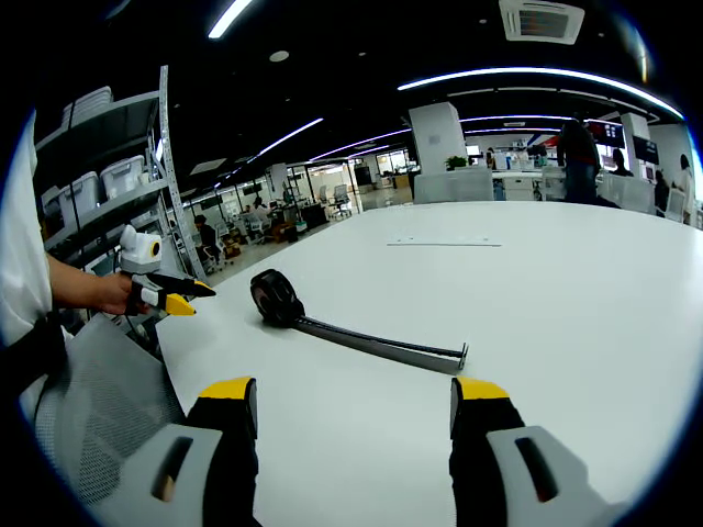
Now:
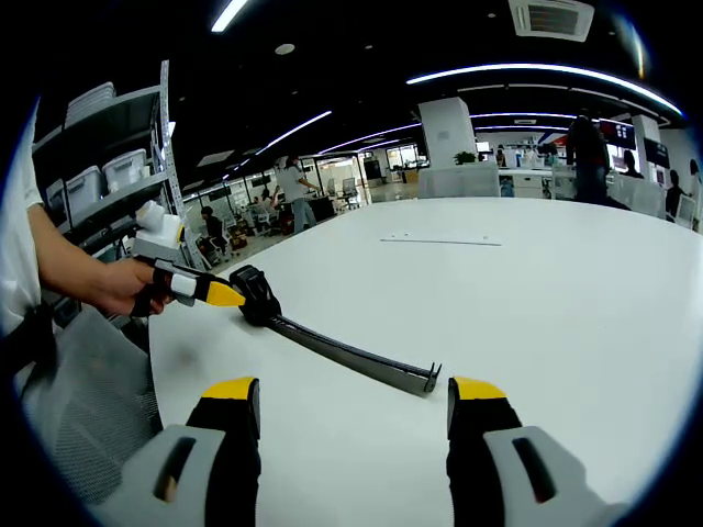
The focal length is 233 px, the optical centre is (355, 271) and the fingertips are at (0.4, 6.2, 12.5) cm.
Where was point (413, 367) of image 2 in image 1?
[445, 350]
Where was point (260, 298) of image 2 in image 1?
[286, 300]
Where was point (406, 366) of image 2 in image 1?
[439, 349]
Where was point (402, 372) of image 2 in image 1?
[434, 356]
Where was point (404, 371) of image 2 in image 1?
[437, 354]
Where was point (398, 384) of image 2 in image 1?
[432, 367]
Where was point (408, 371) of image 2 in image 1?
[440, 354]
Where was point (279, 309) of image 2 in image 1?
[302, 310]
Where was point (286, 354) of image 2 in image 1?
[316, 350]
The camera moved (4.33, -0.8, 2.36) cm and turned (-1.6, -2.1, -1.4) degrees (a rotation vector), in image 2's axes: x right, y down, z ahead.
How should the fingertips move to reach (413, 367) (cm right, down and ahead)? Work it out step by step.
Same point in image 1: (445, 350)
Lens distortion: too large to triangulate
Depth: about 18.9 cm
Right of the camera: about 5.1 cm
Down from the camera: about 8.5 cm
Offset = (right, down, depth) - fingertips = (5.1, 8.5, 18.9) - (0.4, 6.2, 12.5) = (4.7, 2.3, 6.4) cm
Between the fingers? no
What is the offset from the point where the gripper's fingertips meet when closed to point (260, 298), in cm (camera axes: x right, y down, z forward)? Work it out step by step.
Same point in image 1: (286, 300)
Lens distortion: too large to triangulate
Depth: about 31.3 cm
Right of the camera: about -13.6 cm
Down from the camera: about 3.9 cm
Offset = (right, down, depth) - fingertips = (-13.6, 3.9, 31.3) - (0.4, 6.2, 12.5) = (-14.0, -2.3, 18.8) cm
Between the fingers? no
